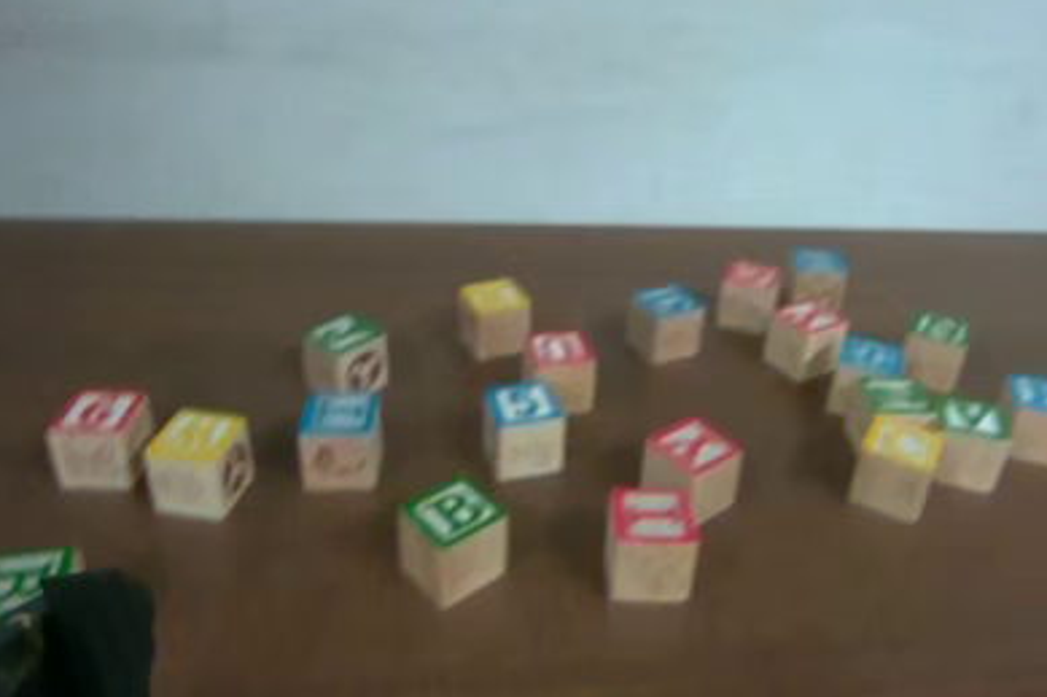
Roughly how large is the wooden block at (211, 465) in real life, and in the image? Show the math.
Physical size ~ 4.5 cm
Edges: (145, 457), (255, 471)
Size in the image = sqrt((255 - 145)**2 + (471 - 457)**2) = 111 px
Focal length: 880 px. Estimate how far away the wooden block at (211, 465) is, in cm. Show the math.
Distance = focal length * physical size / size in the image = 880 * 4.5 / 111 = 35.7 cm
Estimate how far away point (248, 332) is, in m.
0.490
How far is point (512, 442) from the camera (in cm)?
38.2
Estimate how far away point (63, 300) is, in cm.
50.8
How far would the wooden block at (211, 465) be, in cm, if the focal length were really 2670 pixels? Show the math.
Distance = focal length * physical size / size in the image = 2670 * 4.5 / 111 = 108.2 cm
